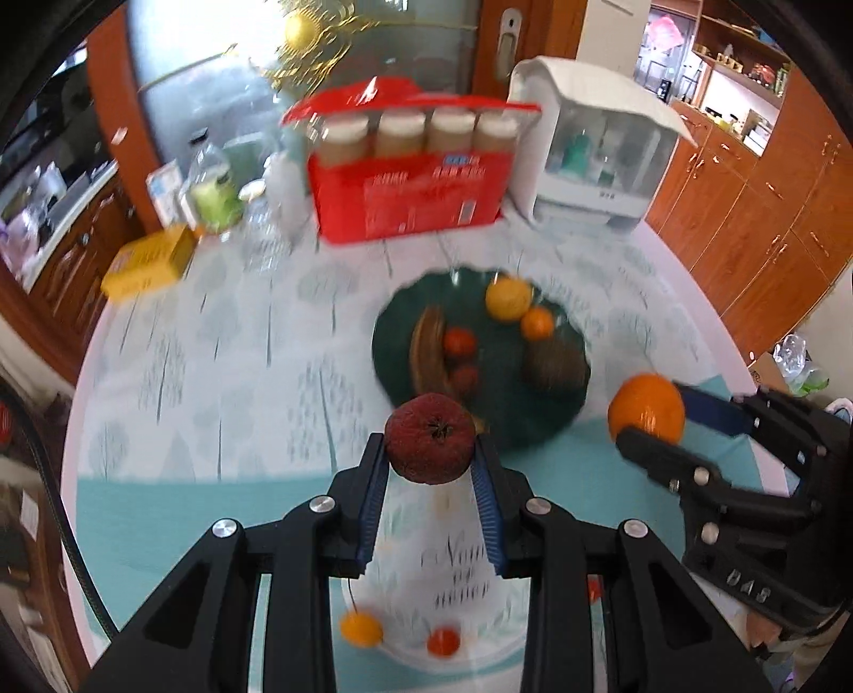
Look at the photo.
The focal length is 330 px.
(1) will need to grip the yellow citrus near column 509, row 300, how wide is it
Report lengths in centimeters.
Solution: I'd estimate 5.4 cm.
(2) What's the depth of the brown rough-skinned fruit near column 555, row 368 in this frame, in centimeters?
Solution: The camera is 29.8 cm from the brown rough-skinned fruit near column 555, row 368.
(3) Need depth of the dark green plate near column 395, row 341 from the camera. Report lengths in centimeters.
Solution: Close to 34.0 cm.
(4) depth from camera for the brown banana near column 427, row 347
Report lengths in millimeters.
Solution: 324 mm or so.
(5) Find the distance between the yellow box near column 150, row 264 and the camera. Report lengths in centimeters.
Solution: Looks like 36.7 cm.
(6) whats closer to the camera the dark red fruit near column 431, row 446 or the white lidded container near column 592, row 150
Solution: It looks like the dark red fruit is nearer.
